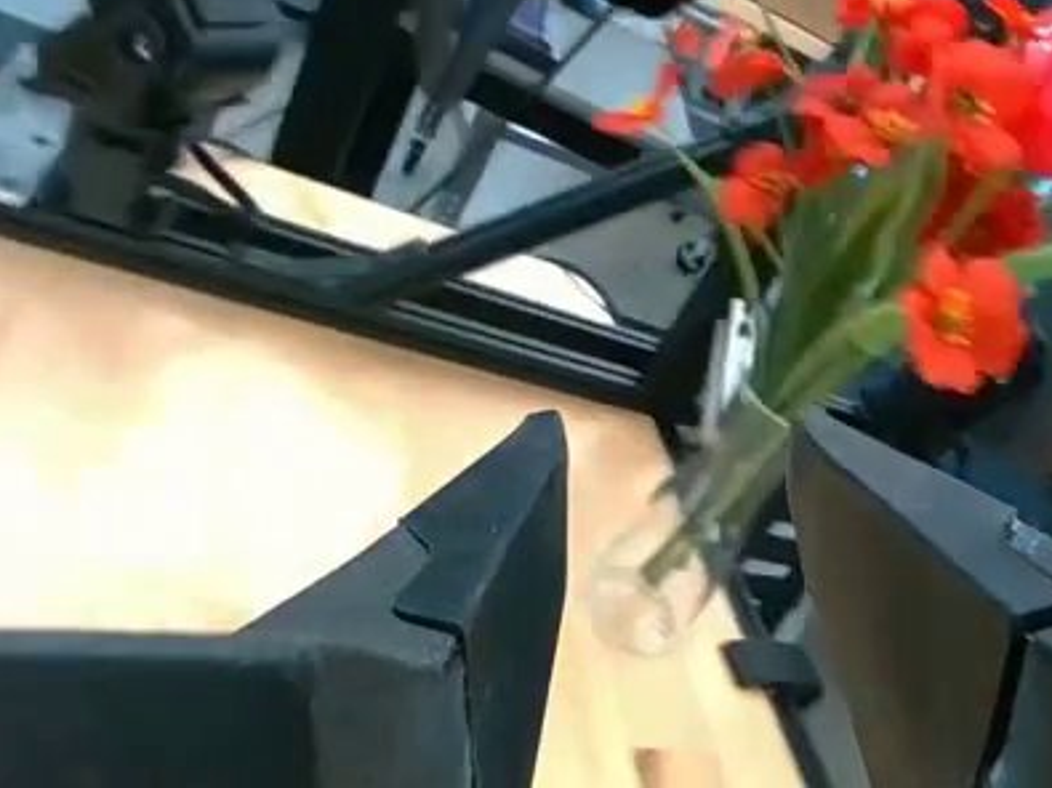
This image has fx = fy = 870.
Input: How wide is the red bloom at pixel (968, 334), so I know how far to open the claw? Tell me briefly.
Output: The red bloom at pixel (968, 334): about 2.7cm.
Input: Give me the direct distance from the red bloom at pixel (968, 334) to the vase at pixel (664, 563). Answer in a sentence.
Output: They're about 23.6cm apart.
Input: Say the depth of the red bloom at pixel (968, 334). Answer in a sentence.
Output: The red bloom at pixel (968, 334) sits about 21.3cm away.
